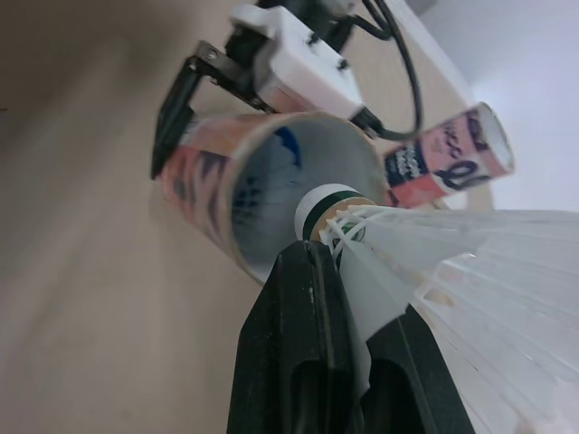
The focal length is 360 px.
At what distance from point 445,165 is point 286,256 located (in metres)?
0.27

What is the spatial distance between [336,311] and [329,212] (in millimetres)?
43

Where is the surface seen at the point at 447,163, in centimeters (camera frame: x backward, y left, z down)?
(-30.6, -13.6, -4.6)

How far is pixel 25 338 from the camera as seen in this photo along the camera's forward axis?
0.17 metres

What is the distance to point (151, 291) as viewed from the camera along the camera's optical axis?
0.21 meters

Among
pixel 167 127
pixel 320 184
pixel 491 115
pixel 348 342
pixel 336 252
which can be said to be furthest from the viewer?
pixel 491 115

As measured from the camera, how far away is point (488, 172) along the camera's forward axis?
295 mm

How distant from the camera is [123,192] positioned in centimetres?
22.0

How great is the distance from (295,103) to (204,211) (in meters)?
0.06

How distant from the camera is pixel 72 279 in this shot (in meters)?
0.19

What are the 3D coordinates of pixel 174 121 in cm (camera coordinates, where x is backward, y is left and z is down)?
(-20.3, 6.7, -5.5)

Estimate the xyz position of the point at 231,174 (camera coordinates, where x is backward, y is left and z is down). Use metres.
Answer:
(-0.109, 0.018, -0.013)

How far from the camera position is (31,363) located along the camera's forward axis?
16.5 cm

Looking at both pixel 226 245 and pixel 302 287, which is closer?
pixel 302 287

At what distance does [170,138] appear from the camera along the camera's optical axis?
20.4 cm

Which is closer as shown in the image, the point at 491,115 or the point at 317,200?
the point at 317,200

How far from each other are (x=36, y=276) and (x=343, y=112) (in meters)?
0.17

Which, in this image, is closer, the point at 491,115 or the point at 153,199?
the point at 153,199

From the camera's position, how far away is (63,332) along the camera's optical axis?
177 millimetres

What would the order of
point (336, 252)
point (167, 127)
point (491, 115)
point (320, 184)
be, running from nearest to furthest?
point (336, 252), point (320, 184), point (167, 127), point (491, 115)

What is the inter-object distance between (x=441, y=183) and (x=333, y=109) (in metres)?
0.20

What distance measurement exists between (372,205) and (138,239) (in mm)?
166

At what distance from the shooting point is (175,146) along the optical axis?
0.20 metres
